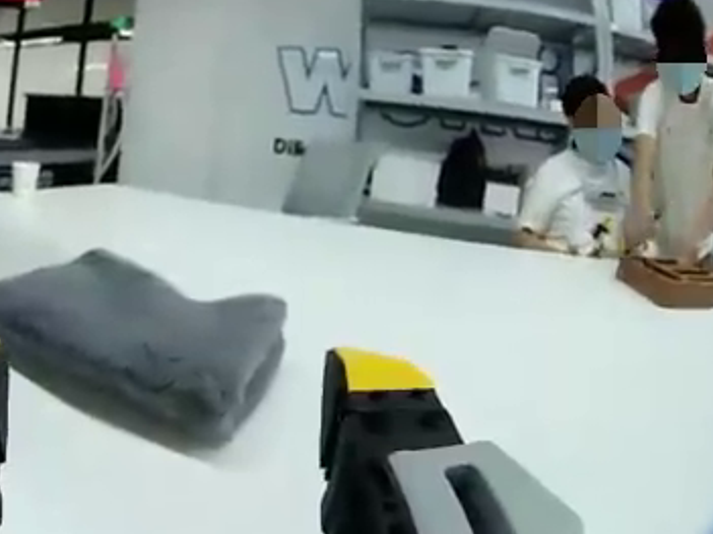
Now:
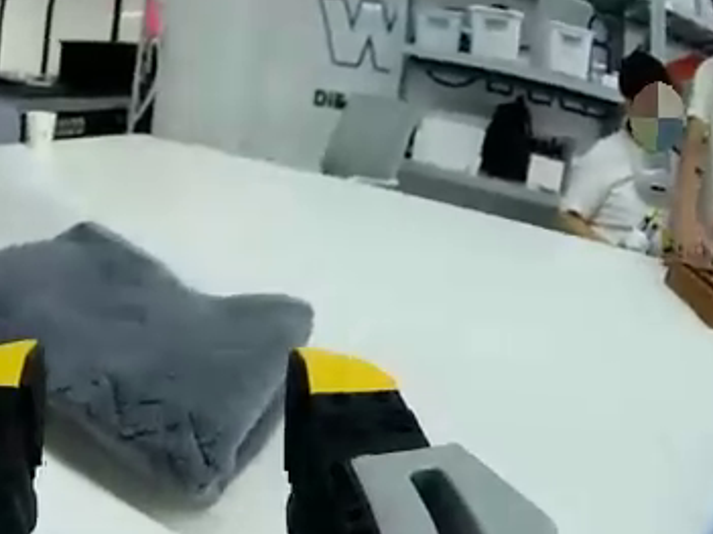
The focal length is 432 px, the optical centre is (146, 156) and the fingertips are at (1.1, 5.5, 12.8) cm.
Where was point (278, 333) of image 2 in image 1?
[263, 319]
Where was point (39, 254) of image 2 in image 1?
[63, 273]
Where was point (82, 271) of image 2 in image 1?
[100, 284]
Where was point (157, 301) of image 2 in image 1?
[164, 302]
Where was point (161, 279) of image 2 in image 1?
[164, 287]
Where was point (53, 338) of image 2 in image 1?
[86, 330]
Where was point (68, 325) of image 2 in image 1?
[96, 321]
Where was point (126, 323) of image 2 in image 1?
[145, 317]
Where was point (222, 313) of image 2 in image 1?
[216, 309]
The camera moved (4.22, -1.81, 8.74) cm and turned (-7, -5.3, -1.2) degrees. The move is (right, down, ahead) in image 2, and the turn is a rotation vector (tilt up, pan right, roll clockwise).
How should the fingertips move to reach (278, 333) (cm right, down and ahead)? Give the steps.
Match in image 1: (263, 319)
Lens distortion: large, but it has little effect on this depth
Corrected for the turn = (263, 319) rotated by (7, 5.3, 1.2) degrees = (299, 268)
Disparity in y = 268 - 333 = -65 px
Pixels from centre = 268 - 156 = 112 px
Depth = (focal length * move down - pixels from centre * move ahead) / disparity = (432 * (-1.81) - 112 * 8.74) / (-65) = (-781.92 - 978.88) / (-65) = -1760.8 / (-65) = 27.1 cm
Right of the camera ≈ 9.2 cm
Down from the camera ≈ 12.3 cm
From the fingertips = (right, down, depth) - fingertips = (9.2, 12.3, 27.1) - (1.1, 5.5, 12.8) = (8.1, 6.8, 14.3) cm
Between the fingers? no
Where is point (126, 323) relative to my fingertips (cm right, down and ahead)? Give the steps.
Match in image 1: (145, 317)
Lens distortion: small
Corrected for the turn = (145, 317) rotated by (7, 5.3, 1.2) degrees = (182, 260)
Disparity in y = 260 - 323 = -63 px
Pixels from centre = 260 - 156 = 104 px
Depth = (focal length * move down - pixels from centre * move ahead) / disparity = (432 * (-1.81) - 104 * 8.74) / (-63) = (-781.92 - 908.96) / (-63) = -1690.88 / (-63) = 26.8 cm
Right of the camera ≈ -1.3 cm
Down from the camera ≈ 11.0 cm
From the fingertips = (right, down, depth) - fingertips = (-1.3, 11.0, 26.8) - (1.1, 5.5, 12.8) = (-2.4, 5.5, 14.0) cm
Between the fingers? no
